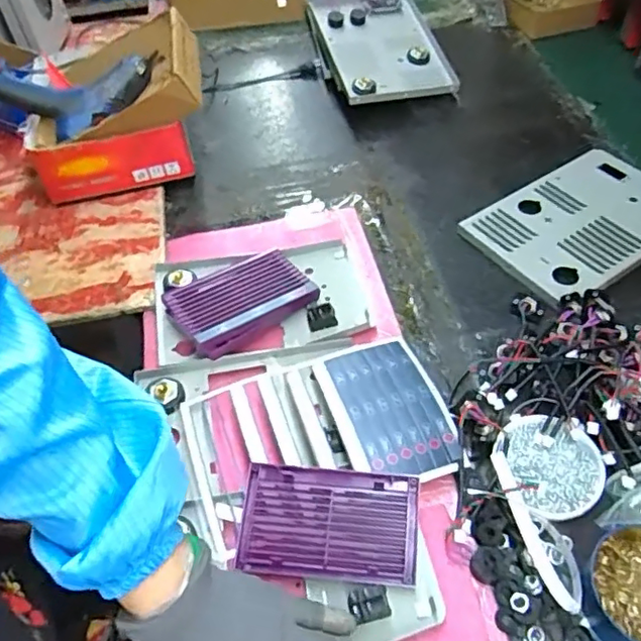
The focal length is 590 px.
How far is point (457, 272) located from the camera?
718 millimetres

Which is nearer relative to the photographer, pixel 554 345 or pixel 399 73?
pixel 554 345

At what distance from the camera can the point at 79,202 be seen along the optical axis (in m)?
0.84

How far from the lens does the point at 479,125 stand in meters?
0.97

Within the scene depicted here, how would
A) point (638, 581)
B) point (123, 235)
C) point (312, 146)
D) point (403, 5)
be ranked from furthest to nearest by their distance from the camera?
point (403, 5) → point (312, 146) → point (123, 235) → point (638, 581)

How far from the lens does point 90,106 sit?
0.81m

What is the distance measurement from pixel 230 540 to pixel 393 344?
25.1 centimetres

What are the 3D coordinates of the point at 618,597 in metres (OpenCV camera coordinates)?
(0.242, 0.225, 0.464)

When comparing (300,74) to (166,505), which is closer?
(166,505)

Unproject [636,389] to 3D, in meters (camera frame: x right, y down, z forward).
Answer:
(0.314, 0.068, 0.570)

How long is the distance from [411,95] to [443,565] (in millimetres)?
738

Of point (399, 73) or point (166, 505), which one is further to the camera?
point (399, 73)

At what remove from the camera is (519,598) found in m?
0.47

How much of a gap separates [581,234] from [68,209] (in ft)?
2.25

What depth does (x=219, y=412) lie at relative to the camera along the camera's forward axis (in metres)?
0.58

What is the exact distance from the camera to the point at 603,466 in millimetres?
531

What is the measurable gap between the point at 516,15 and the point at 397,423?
0.99 meters

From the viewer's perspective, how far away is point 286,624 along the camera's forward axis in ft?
1.33

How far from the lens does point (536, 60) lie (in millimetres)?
1106

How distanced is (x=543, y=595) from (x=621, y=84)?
0.90 meters

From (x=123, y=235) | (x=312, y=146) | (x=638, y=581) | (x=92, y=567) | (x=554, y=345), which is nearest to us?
(x=92, y=567)

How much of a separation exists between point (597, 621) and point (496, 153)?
654 mm

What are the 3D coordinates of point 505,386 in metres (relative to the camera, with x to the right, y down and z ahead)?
(0.190, 0.067, 0.595)
